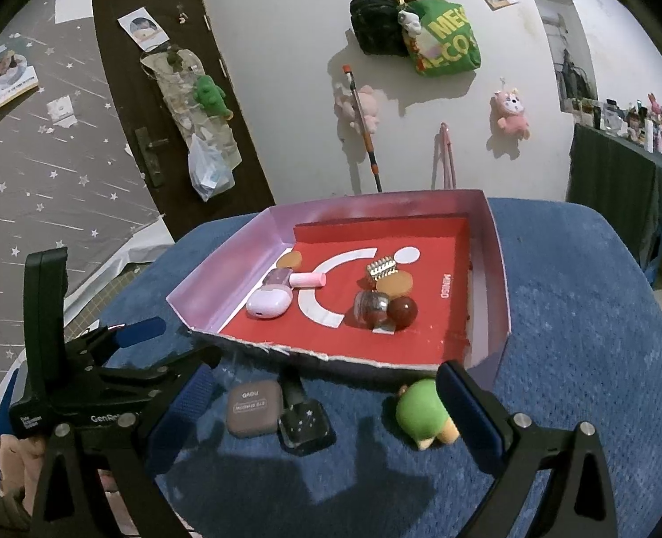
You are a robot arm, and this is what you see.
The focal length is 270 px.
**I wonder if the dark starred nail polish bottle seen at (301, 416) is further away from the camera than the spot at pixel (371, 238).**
No

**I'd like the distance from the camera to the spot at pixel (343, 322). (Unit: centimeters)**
Depth: 26.3 centimeters.

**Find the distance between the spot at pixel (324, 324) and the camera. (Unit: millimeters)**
Its depth is about 267 millimeters.

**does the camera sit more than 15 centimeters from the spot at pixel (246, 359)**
Yes

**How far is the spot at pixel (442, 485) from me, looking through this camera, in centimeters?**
Somewhere near 11.8 centimeters.

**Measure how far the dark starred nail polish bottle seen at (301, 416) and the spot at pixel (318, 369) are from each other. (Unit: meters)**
Roughly 0.046 meters in a straight line.

